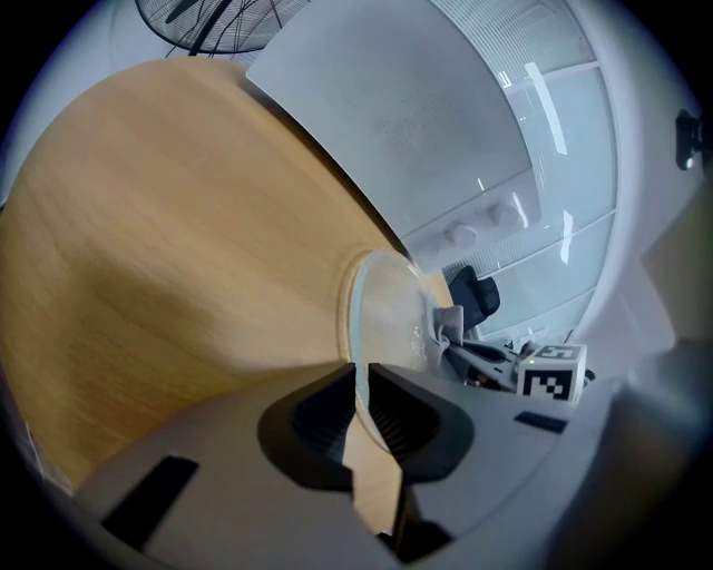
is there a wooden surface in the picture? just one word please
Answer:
yes
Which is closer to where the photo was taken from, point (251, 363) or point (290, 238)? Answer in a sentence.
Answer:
Of the two, point (251, 363) and point (290, 238), the one nearest the camera is point (251, 363).
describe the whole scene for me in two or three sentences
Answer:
a fisheye view looks past black gripper fingers at a clear, glass-like object on a light wooden table. a pale panel with two round knobs sits beside it, and a device with a black-and-white marker cube is off to the right. behind them are white walls and shiny, pale glass-like panels.
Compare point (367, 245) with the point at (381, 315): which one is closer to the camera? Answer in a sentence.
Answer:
Between point (367, 245) and the point at (381, 315), the one more in the foreground is the point at (381, 315).
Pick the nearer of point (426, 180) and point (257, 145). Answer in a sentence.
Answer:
Point (426, 180) and point (257, 145) differ in depth, and the closer of them is point (257, 145).
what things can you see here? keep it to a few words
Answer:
wooden table, black gripper fingers, clear glass-like object, grey-white panel with round knobs, cube with black-and-white markers
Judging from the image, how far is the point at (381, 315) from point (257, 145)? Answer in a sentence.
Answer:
The segment joining the point at (381, 315) and point (257, 145) has a length of 20.7 cm.
